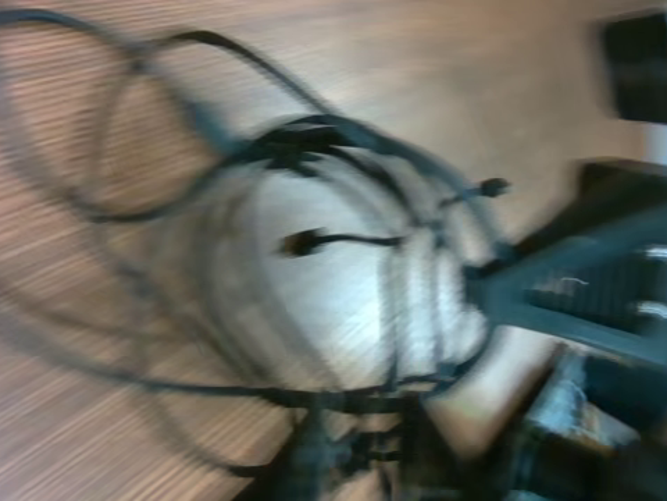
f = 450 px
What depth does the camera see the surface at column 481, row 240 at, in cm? Close to 38.9 centimeters.
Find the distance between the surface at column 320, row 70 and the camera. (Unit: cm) Roughly 26.7 centimeters from the viewpoint.
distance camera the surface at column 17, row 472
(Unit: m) Estimated at 0.193 meters.
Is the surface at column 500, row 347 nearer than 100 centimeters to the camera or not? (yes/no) yes
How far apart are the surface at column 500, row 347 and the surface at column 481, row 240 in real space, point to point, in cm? The distance is about 11.4 centimeters.
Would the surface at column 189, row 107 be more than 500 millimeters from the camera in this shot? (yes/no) no
